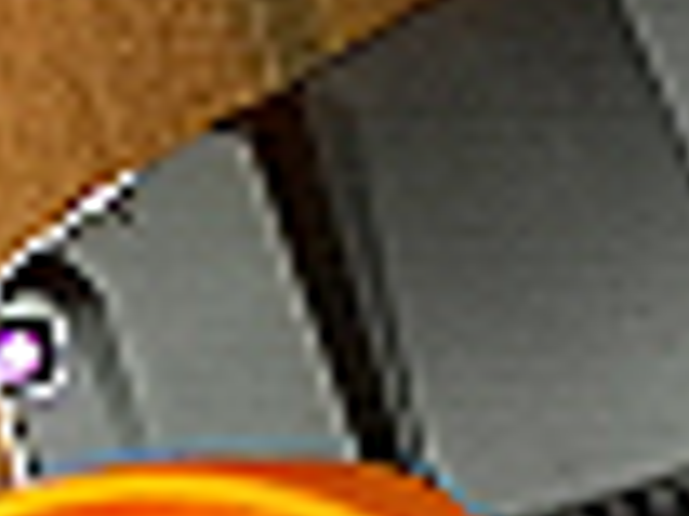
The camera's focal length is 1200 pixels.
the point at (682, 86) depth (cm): 43.8
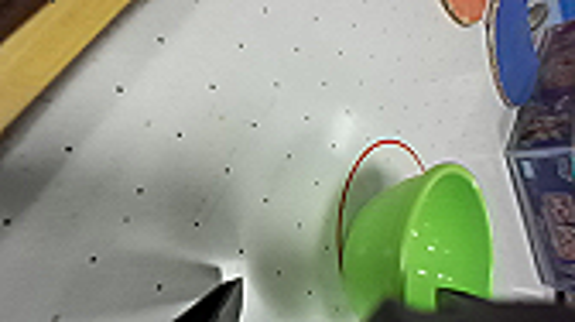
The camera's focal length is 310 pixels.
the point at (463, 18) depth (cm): 31.4
